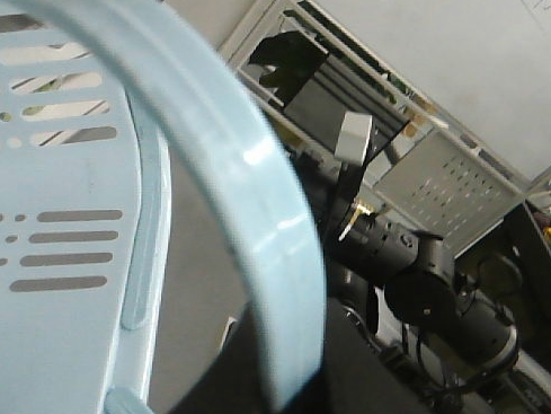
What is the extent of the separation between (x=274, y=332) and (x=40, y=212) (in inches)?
10.71

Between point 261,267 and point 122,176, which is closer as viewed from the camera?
point 261,267

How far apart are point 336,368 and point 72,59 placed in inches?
10.20

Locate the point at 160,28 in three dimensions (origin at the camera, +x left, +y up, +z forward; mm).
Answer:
(17, 26, 80)

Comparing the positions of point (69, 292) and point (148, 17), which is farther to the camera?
point (69, 292)

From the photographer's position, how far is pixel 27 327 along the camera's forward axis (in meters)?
0.28

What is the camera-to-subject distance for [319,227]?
0.46m

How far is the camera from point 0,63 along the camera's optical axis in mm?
288

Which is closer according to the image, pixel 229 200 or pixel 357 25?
pixel 229 200

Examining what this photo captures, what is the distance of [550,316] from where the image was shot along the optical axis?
173.2 cm

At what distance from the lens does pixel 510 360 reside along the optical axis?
484 millimetres

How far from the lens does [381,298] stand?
1.739 feet

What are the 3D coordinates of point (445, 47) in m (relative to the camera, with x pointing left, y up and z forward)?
(-0.588, 0.550, 1.906)

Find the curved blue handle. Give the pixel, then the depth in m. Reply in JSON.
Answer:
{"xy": [272, 244], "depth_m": 0.079}

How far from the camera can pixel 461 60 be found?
1.92m

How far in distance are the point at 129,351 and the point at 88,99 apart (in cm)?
13.7

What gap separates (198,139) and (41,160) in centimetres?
27.2

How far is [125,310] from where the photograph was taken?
28.2 cm
